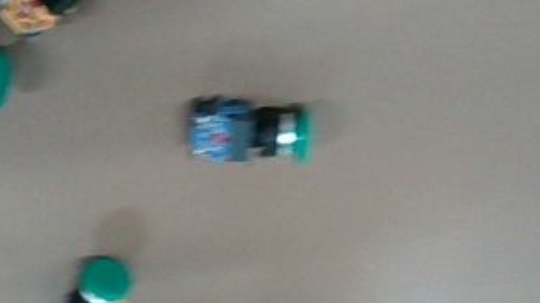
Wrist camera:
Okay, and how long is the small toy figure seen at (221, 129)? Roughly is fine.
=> roughly 0.08 metres
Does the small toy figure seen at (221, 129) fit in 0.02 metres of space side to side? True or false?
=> false
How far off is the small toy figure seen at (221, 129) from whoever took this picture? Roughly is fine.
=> roughly 0.46 metres
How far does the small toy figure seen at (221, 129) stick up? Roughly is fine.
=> roughly 0.03 metres
